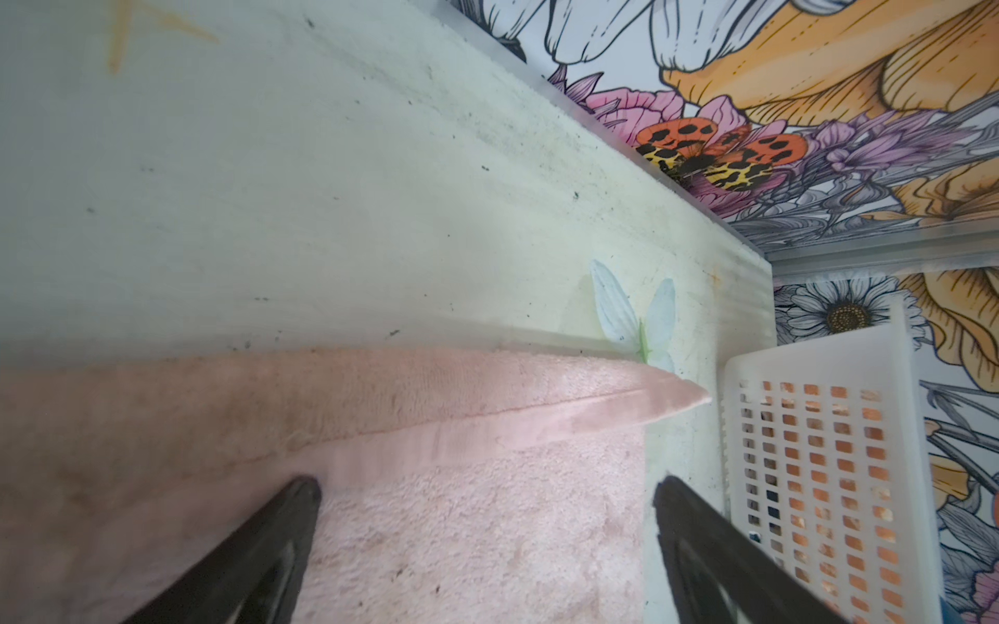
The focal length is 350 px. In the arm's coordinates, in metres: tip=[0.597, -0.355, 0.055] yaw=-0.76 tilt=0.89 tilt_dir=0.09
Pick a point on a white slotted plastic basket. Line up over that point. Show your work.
White slotted plastic basket: pixel (810, 459)
Spot straight below the gripper: (419, 471)
Gap right in the picture ~ 0.262 m
Gap up in the picture ~ -0.027 m (measured in the arm's xy plane; from this camera angle, the point appears above the landing spot)
Picture right, in the arm's axes = (cos(yaw), sin(yaw)) = (cos(-0.76), sin(-0.76)) = (0.725, -0.689)
Picture up, in the arm's axes = (-sin(yaw), cos(yaw)) = (0.689, 0.725)
Move = gap right * picture right + gap up * picture up = 0.262 * (0.725, -0.689) + (-0.027) * (0.689, 0.725) = (0.171, -0.200) m
New position = tip + move = (0.597, -0.355) + (0.171, -0.200) = (0.768, -0.555) m
Distance to move = sqrt(0.171**2 + (-0.200)**2) = 0.263 m
Already lined up (within 0.02 m)? 0.263 >= 0.02, so no
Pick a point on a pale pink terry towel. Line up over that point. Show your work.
Pale pink terry towel: pixel (487, 540)
Spot straight below the gripper: (419, 471)
Gap right in the picture ~ 0.030 m
Gap up in the picture ~ -0.029 m
Picture right, in the arm's axes = (cos(yaw), sin(yaw)) = (cos(-0.76), sin(-0.76)) = (0.725, -0.689)
Picture up, in the arm's axes = (-sin(yaw), cos(yaw)) = (0.689, 0.725)
Move = gap right * picture right + gap up * picture up = 0.030 * (0.725, -0.689) + (-0.029) * (0.689, 0.725) = (0.002, -0.042) m
New position = tip + move = (0.597, -0.355) + (0.002, -0.042) = (0.599, -0.397) m
Distance to move = sqrt(0.002**2 + (-0.042)**2) = 0.042 m
Already lined up (within 0.02 m)? 0.042 >= 0.02, so no
